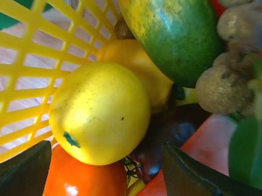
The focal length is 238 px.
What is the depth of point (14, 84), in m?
0.14
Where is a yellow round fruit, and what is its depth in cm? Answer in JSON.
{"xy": [99, 111], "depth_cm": 16.0}
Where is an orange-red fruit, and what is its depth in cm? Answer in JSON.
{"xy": [84, 187], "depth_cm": 20.1}
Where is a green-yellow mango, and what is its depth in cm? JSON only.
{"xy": [175, 20], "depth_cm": 15.3}
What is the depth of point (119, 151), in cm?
17.6
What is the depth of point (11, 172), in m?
0.09
